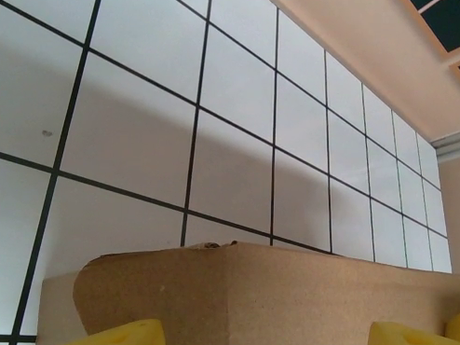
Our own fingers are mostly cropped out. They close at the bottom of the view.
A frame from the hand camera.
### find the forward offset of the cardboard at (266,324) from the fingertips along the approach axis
Roughly 1.8 cm.

